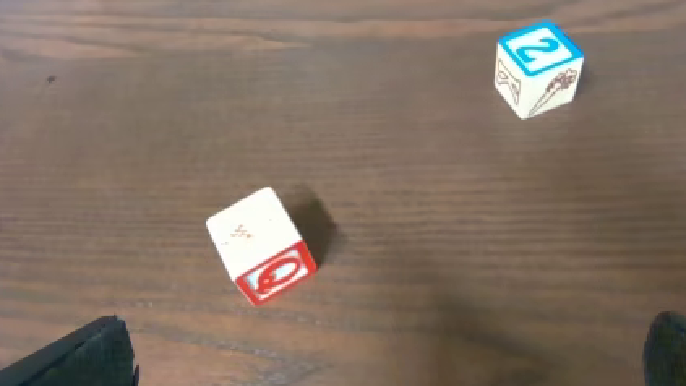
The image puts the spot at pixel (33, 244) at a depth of 262 mm.
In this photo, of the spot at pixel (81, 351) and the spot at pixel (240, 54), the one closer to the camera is the spot at pixel (81, 351).
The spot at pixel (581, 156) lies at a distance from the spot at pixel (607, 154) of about 12 mm.
